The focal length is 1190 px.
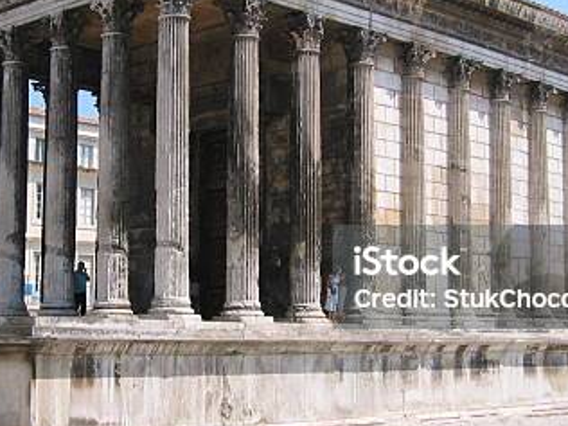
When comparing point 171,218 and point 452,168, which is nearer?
point 171,218

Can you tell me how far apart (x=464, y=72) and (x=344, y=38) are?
3.61 meters

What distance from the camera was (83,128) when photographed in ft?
160

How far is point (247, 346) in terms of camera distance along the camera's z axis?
1851 centimetres

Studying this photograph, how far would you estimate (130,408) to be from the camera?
16766 millimetres

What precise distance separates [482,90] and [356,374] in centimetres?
814

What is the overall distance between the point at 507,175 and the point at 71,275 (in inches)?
395

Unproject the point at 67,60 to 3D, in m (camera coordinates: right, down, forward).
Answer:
(-3.82, -2.69, 20.75)

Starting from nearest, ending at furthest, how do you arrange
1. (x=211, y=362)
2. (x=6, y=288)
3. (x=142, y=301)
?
1. (x=211, y=362)
2. (x=6, y=288)
3. (x=142, y=301)

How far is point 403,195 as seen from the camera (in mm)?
23408

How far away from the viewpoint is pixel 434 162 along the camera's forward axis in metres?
24.3

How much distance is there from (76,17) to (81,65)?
472 centimetres

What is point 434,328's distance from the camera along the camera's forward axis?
23.1 m

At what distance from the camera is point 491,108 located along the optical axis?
85.3 ft

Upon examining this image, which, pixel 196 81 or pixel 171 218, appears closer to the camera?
pixel 171 218

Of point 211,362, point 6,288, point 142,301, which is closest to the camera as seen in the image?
point 211,362

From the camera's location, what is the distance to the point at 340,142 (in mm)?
24701

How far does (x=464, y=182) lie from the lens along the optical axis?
24529 millimetres

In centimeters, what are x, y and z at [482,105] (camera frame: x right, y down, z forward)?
(428, -233, 2578)

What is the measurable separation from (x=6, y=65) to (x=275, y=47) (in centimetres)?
569

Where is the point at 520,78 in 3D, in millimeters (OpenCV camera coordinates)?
(5240, -2994, 26532)

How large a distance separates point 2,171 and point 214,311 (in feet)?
19.8
